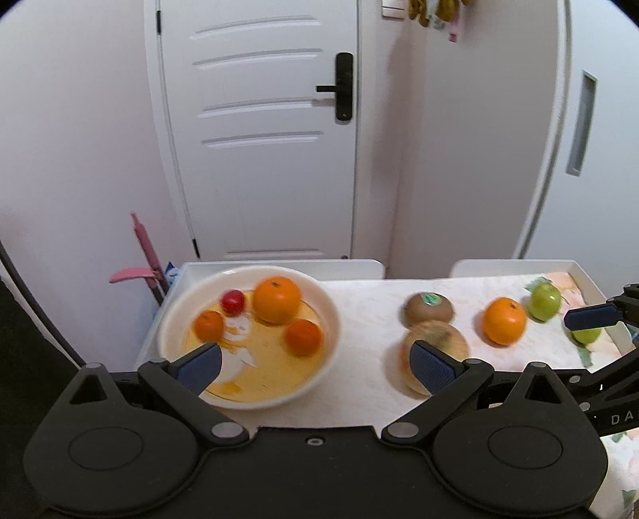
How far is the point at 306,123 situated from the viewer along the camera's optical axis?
105.5 cm

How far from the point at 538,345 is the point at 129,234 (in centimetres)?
116.2

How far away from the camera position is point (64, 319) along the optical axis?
56.4cm

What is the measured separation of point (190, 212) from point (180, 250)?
0.199 m

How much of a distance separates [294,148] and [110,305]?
0.898m

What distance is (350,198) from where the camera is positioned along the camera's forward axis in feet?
4.142

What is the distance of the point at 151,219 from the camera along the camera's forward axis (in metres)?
1.069

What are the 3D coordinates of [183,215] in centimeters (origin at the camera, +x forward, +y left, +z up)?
(128.2, 62.2, 28.5)

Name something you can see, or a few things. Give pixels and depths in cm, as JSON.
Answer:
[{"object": "white panelled door", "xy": [260, 132], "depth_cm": 107.1}, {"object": "black lever handle", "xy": [339, 88], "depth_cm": 95.2}, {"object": "white table", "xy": [359, 267], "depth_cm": 39.6}]

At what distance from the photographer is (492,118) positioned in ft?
1.568

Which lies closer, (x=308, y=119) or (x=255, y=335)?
(x=255, y=335)

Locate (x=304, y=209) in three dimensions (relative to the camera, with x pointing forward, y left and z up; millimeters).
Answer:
(1297, 51, 295)

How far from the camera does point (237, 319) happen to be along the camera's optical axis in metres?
0.350

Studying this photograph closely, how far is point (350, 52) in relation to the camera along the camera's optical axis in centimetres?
87.1

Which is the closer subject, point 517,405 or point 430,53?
point 517,405

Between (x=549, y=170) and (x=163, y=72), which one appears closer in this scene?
(x=549, y=170)

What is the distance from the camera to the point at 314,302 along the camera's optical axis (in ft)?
1.184

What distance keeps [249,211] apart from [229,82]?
0.582 metres
